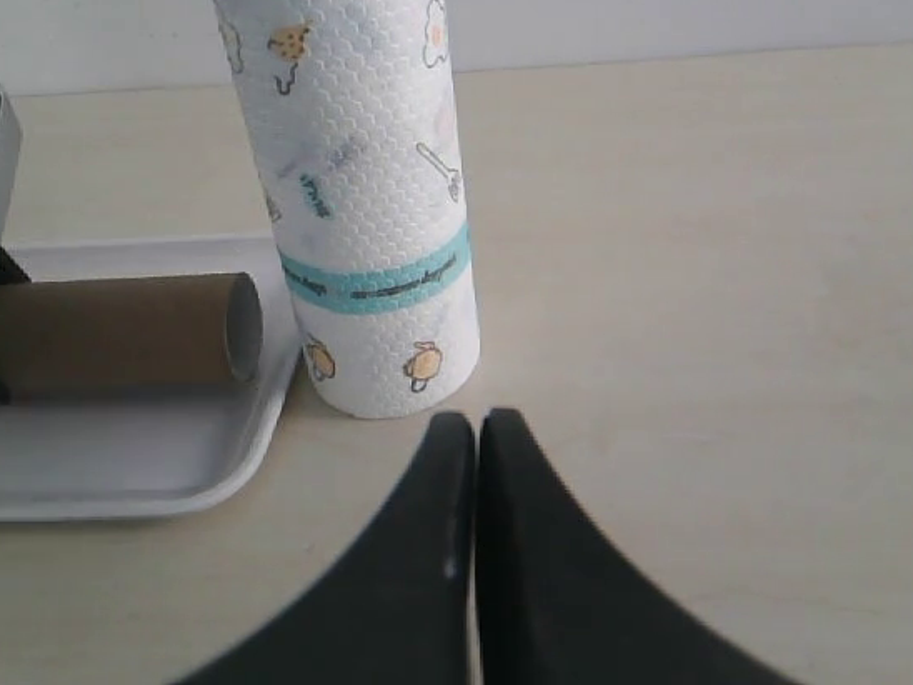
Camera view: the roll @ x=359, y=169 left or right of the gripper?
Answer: left
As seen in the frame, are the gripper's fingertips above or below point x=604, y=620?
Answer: above
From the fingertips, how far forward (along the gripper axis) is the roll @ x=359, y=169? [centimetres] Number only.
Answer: 18.7
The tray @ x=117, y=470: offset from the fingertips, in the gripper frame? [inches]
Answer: 6.0 left, 5.5 down, 7.8 forward
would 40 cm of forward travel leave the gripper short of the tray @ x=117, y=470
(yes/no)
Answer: no
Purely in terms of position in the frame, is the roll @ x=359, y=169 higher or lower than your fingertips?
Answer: higher
